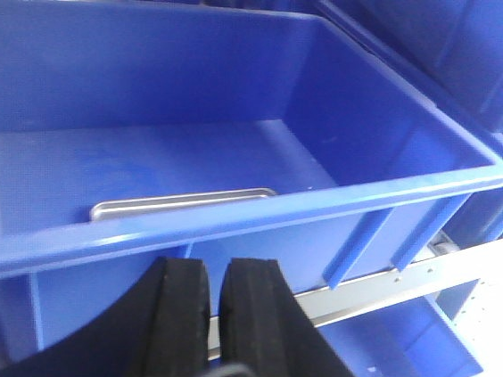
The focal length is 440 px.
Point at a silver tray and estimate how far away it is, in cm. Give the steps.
Location: (182, 201)
Edges: (90, 212), (276, 192)
Span in pixels = sqrt((276 - 90)^2 + (212 - 192)^2) = 187 px
Actual span: about 23.3 cm
Distance from the camera = focal length * actual span / span in pixels = 440 * 23.3 / 187 = 54.8 cm
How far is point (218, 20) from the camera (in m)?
0.550
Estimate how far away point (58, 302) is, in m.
0.295
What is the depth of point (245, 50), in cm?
59.8
